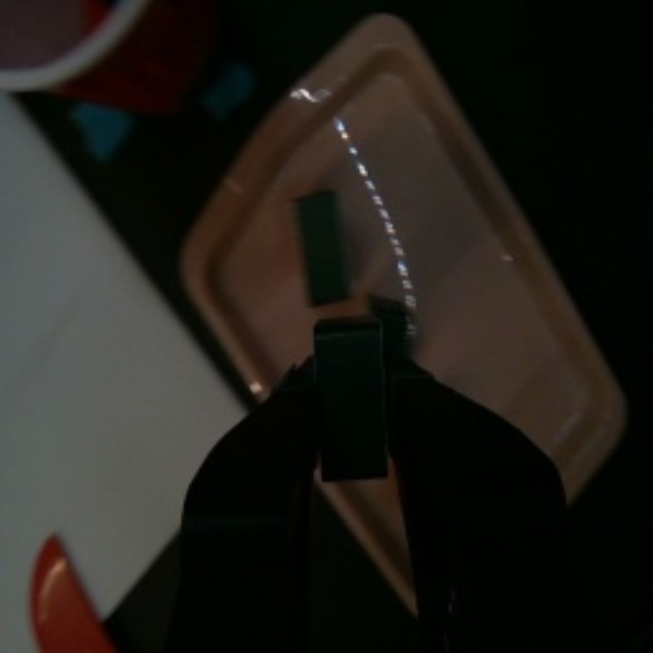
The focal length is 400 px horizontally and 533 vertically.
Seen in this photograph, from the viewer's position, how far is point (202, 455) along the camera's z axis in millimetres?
228

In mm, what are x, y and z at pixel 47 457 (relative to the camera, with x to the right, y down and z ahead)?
(-163, 57, 228)

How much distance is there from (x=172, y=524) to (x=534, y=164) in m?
0.253

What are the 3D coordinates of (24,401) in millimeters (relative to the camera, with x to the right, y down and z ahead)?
(-174, 32, 225)

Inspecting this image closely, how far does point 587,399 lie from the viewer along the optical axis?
22.2 cm

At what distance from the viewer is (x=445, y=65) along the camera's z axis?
207mm

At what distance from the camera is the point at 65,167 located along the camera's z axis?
0.212m

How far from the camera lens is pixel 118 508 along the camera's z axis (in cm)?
23.1

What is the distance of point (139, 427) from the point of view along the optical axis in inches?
8.91

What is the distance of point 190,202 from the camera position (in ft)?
0.702

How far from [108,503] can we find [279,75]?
20.5 centimetres

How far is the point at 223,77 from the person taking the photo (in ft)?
0.680

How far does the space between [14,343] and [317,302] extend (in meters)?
0.179

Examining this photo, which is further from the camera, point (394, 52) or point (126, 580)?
point (126, 580)

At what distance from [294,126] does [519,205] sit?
4.87 inches

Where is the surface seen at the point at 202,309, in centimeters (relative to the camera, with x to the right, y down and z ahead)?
(-6.7, -0.7, 21.2)

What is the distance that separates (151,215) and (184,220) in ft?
0.059

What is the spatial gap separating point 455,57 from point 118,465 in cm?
25.1

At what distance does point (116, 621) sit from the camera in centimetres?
23.8
